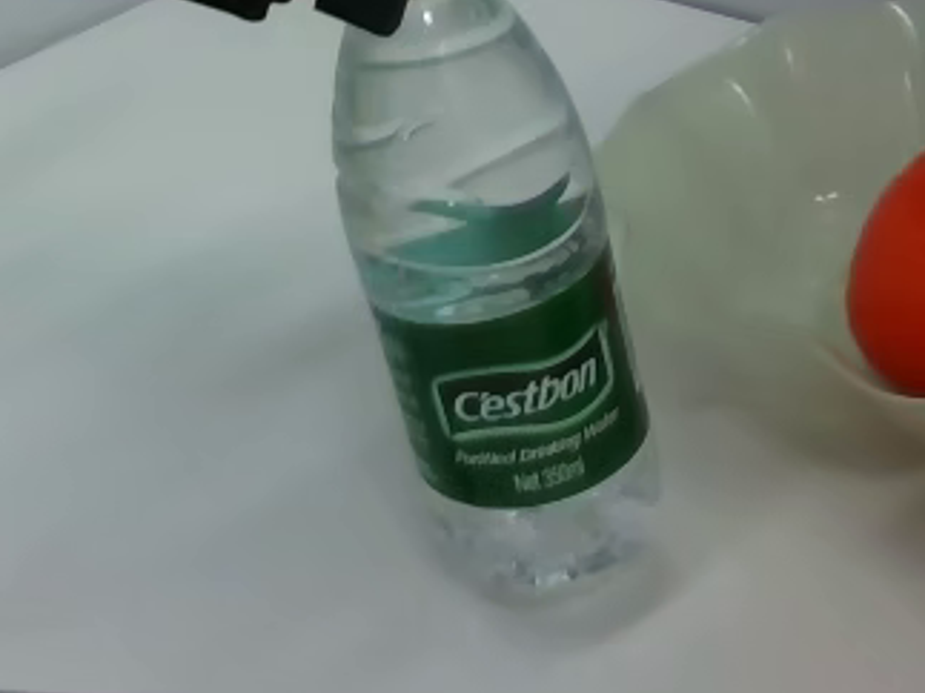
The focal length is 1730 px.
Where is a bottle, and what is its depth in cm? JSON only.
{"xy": [468, 184], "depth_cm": 38.8}
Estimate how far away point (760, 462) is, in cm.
47.6
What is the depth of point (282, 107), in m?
0.774
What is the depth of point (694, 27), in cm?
73.3
